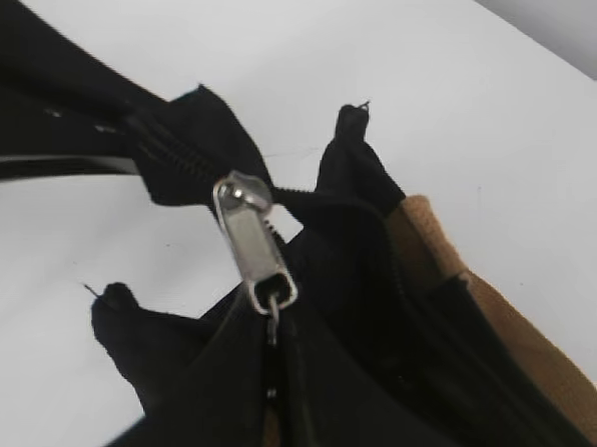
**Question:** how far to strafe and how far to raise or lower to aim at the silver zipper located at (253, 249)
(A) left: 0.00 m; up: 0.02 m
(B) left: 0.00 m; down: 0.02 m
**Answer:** (A)

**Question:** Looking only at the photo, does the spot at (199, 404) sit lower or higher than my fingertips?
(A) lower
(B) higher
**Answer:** (A)

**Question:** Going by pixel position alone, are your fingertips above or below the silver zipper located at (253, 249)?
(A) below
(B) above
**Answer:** (A)

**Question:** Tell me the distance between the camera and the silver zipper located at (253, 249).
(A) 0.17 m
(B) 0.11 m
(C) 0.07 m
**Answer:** (B)

